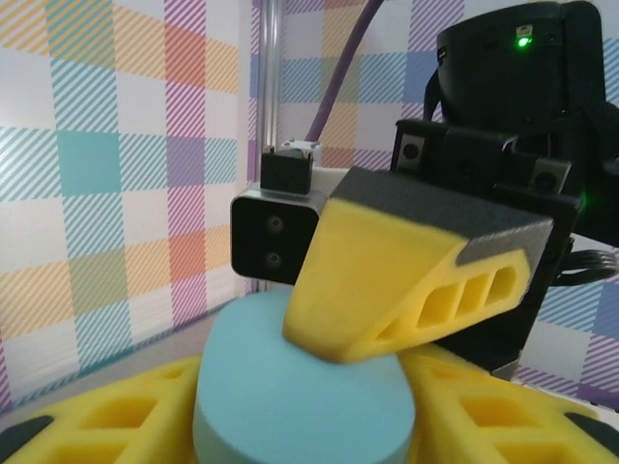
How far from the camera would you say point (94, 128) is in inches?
20.94

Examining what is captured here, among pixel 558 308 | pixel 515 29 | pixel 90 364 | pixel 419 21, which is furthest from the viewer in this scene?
pixel 419 21

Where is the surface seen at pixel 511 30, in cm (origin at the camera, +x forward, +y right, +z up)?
(16.4, 9.0, 8.9)

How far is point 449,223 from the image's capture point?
0.09 m

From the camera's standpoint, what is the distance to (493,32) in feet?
0.55

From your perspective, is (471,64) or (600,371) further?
(600,371)

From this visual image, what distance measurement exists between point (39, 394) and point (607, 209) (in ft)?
2.16

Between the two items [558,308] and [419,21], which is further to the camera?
[419,21]

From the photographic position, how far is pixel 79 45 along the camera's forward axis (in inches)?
19.62

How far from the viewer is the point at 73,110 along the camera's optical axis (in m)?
0.50

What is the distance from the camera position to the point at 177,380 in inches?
2.85

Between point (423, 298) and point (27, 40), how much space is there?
0.57 meters

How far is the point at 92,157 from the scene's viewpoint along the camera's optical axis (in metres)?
0.54

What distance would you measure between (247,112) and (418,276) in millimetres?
788

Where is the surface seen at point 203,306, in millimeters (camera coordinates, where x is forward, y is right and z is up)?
(780, -206, -151)

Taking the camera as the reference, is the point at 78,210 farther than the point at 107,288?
No

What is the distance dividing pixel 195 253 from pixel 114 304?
181 mm

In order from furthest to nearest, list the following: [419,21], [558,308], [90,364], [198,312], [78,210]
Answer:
1. [198,312]
2. [419,21]
3. [558,308]
4. [90,364]
5. [78,210]

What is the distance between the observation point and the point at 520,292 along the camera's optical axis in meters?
0.10

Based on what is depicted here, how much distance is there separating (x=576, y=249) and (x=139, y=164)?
2.319 feet

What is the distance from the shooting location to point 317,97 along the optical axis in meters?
0.79

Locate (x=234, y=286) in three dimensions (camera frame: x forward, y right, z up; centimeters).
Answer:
(85.9, -15.7, -12.1)
